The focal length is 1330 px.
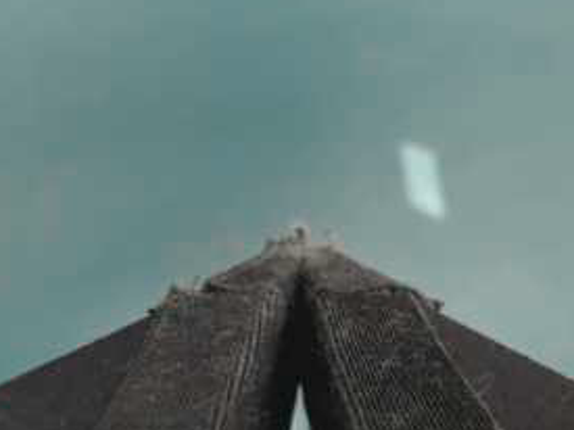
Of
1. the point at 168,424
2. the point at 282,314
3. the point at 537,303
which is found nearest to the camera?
the point at 168,424

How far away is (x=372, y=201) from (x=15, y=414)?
1.415 feet

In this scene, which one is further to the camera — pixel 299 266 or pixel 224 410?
pixel 299 266

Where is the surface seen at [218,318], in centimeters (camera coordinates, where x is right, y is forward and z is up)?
(-0.5, 10.2, -0.8)

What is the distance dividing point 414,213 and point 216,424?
0.429m

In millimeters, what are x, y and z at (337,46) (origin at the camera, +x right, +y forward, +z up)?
(22, 584, 74)

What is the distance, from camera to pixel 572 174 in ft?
1.723

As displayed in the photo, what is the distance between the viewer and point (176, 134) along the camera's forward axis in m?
0.537

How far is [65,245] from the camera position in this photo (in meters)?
0.491

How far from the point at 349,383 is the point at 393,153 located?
0.449 m

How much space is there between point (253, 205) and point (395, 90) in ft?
0.309

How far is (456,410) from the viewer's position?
0.081 m

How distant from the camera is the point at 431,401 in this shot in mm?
83

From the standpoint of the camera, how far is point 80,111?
54.8 cm

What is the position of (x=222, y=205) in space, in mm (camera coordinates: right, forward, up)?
(-25, 507, 4)

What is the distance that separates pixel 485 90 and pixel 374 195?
8.4 cm

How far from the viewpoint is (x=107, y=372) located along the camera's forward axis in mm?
89

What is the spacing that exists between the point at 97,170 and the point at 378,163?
0.365ft

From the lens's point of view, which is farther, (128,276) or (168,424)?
(128,276)

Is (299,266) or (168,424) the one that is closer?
(168,424)

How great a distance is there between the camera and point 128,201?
50.8cm

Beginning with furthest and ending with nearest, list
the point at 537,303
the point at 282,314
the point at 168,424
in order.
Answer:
the point at 537,303
the point at 282,314
the point at 168,424

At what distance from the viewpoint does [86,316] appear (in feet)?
1.521
